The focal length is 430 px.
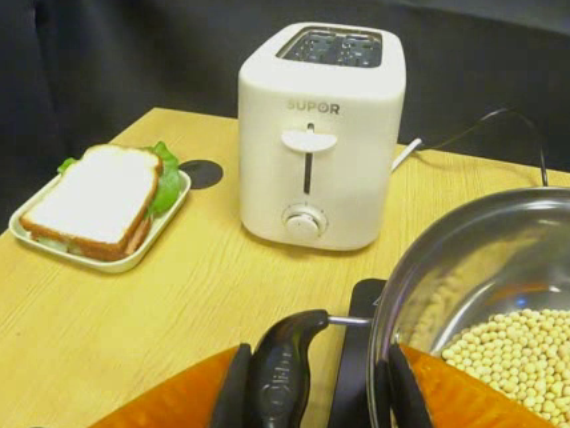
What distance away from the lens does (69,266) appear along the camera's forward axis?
0.304m

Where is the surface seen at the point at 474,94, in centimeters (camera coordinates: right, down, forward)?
(27.0, -19.2, 54.1)

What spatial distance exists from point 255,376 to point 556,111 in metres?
0.612

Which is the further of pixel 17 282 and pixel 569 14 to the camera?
pixel 569 14

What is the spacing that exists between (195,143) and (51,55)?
1.253 ft

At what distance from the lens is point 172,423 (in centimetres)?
9.9

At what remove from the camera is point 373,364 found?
0.427 feet

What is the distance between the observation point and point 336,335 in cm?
26.1

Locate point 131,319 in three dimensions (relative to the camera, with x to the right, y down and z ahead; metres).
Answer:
(-0.106, 0.083, 0.270)

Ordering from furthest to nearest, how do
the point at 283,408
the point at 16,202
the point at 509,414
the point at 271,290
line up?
the point at 16,202, the point at 271,290, the point at 283,408, the point at 509,414

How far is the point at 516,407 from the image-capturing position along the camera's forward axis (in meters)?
0.093

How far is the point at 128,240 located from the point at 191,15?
41.8cm

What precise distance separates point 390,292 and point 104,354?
0.633 feet

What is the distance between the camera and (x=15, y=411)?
0.642 ft

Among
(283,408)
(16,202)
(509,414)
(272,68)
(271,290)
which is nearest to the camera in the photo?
(509,414)

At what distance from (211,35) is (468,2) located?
36.6 centimetres

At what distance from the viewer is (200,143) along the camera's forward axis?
18.82 inches

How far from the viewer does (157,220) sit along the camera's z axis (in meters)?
0.342

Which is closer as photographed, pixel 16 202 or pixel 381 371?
pixel 381 371

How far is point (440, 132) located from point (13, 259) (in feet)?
1.869

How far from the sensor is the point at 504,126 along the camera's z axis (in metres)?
0.557

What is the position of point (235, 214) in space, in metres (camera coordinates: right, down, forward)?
(-0.044, 0.000, 0.374)
